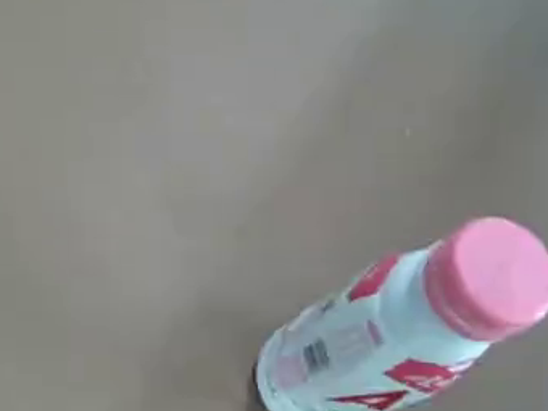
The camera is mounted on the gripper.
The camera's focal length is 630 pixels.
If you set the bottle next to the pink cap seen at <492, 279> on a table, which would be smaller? the pink cap
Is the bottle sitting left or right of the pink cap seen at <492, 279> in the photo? left
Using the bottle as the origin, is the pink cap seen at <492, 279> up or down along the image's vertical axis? up
